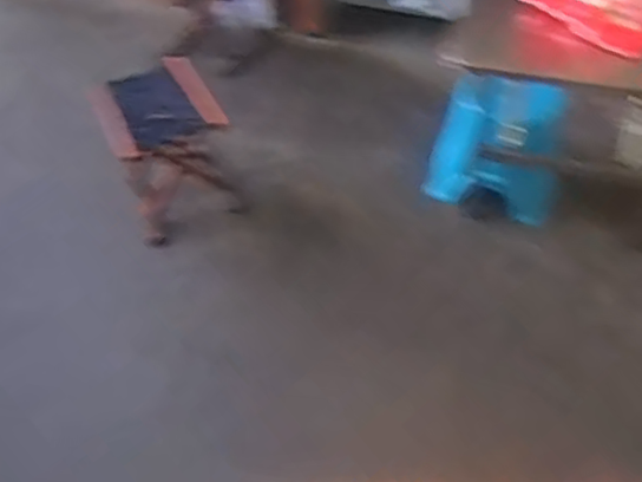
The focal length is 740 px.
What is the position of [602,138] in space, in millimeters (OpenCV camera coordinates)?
(640, -232, 1684)

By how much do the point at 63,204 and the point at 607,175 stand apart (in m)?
1.39

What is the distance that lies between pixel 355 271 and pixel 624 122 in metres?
0.70

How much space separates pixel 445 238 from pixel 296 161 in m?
0.62

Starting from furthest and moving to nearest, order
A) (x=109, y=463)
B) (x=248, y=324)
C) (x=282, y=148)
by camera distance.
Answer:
(x=282, y=148) > (x=248, y=324) > (x=109, y=463)

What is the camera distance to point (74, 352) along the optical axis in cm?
171.9

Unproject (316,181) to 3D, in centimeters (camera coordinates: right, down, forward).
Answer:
(-1.2, -16.7, 206.1)

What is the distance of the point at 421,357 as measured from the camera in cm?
163.5

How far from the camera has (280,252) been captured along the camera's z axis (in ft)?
6.05

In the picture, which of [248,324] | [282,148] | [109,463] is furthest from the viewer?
[282,148]

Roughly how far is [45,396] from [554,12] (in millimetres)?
1398

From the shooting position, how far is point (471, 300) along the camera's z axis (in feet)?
5.61

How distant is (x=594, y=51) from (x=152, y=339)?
1.19 metres

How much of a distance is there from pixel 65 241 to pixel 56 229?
48mm

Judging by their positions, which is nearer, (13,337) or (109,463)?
(109,463)

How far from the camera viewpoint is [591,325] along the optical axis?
1.68m

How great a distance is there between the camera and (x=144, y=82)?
1.86m

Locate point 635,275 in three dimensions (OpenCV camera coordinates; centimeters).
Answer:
(73.7, 8.2, 173.3)

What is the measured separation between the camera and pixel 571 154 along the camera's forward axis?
67.46 inches

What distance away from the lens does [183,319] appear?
5.733ft

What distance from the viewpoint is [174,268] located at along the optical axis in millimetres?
1839

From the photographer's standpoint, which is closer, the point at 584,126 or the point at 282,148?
the point at 584,126

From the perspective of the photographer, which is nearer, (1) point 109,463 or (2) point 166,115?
(1) point 109,463
